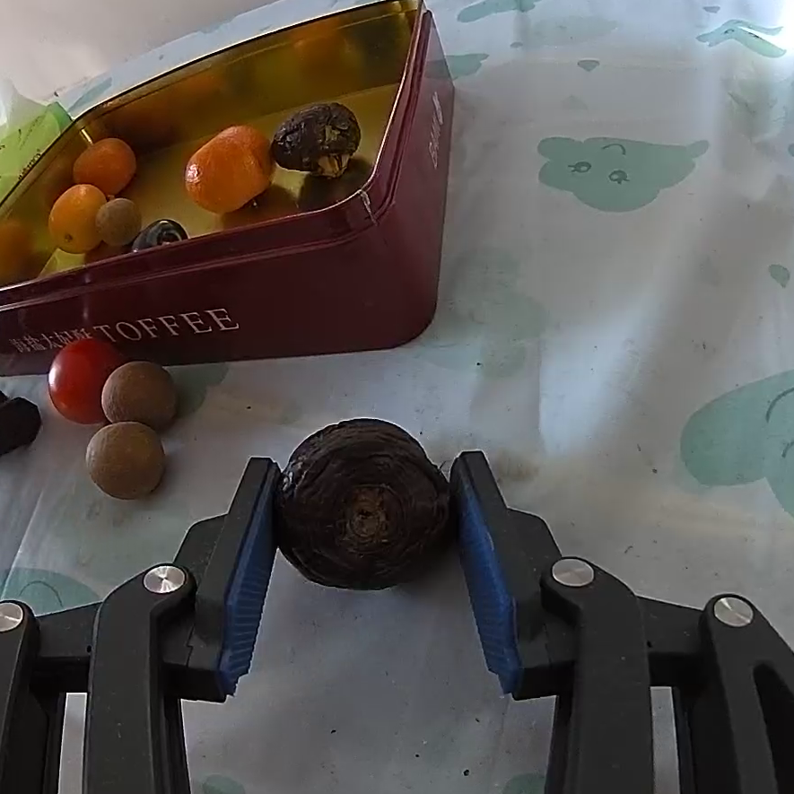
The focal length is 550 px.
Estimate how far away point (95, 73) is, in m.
0.843
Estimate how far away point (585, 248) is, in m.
0.160
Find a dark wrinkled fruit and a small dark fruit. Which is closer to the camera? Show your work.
Dark wrinkled fruit: at (360, 505), depth: about 10.3 cm
Small dark fruit: at (161, 225), depth: about 21.6 cm
Comparison: 10.3 < 21.6
Answer: dark wrinkled fruit
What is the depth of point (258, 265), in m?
0.143
